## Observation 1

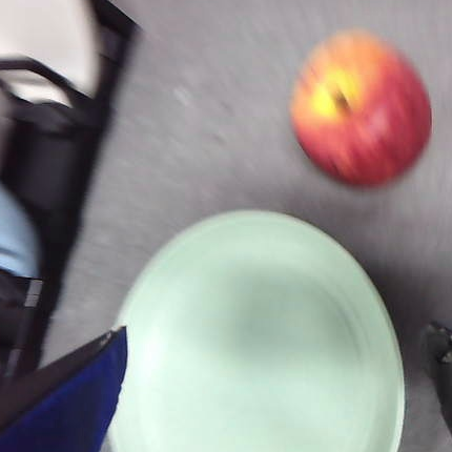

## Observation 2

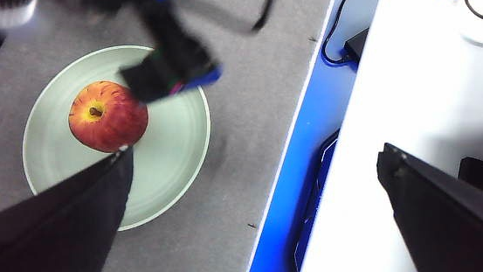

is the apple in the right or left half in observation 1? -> right
